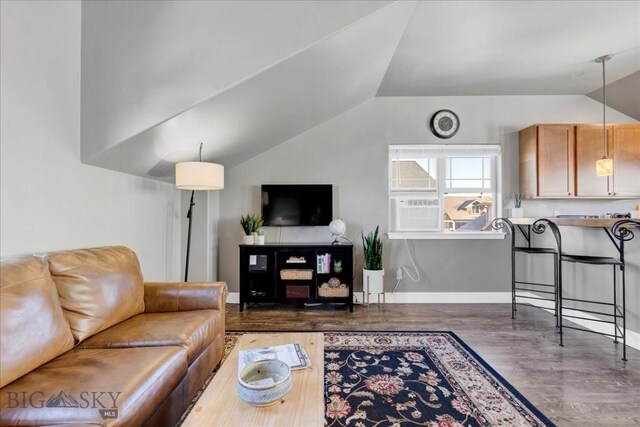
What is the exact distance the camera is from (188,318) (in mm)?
1821

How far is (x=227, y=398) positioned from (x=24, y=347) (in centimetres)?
88

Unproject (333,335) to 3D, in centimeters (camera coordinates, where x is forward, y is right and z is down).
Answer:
(262, 12, 110)

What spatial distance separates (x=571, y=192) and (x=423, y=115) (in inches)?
75.0

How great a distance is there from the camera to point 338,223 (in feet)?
11.0

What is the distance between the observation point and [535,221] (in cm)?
292

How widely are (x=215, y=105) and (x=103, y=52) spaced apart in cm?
87

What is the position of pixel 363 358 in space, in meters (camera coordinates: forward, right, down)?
(2.19, 0.33, 1.09)

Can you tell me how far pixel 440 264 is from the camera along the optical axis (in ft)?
12.0

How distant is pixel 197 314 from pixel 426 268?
278 cm

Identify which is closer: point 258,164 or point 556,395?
point 556,395

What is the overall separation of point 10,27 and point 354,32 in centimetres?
202

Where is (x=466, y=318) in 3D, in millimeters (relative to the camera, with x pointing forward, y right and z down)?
(3078, 1556, 1115)

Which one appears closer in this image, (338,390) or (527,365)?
(338,390)

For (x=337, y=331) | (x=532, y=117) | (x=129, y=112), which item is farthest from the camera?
(x=532, y=117)

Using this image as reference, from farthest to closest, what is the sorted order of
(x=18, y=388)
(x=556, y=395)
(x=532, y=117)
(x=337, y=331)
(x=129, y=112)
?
(x=532, y=117) → (x=337, y=331) → (x=129, y=112) → (x=556, y=395) → (x=18, y=388)

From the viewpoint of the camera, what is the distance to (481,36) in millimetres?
2420

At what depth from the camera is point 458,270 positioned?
3.66 metres

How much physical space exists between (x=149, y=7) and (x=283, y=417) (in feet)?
8.67

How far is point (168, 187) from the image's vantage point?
324 cm

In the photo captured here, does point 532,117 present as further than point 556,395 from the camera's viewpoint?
Yes

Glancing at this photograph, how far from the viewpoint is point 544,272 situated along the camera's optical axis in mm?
3539

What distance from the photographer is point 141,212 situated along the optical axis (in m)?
2.78
